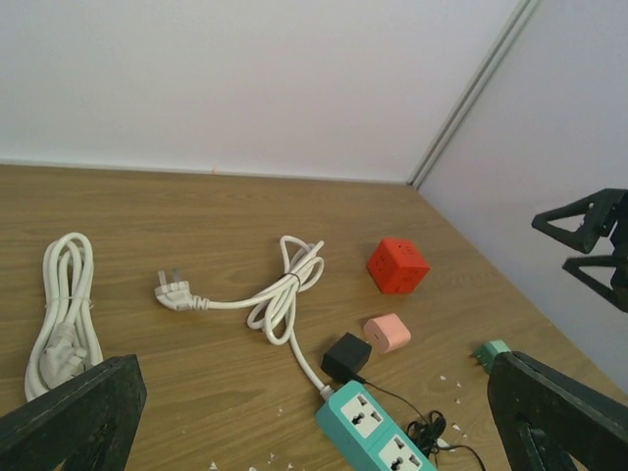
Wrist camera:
Which sideways nudge to the plug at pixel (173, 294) is the risky one with the pink adapter at pixel (387, 333) nearby, left or right from the camera's view? Right
Pushing the pink adapter at pixel (387, 333) in a straight line until it touches the plug: which way does the pink adapter at pixel (387, 333) travel in the camera's view, right or left? Left
In a NumPy image array indexed as img[row, col] with row 0 at the top, is the row index of the plug larger than that of the teal power strip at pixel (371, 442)? No
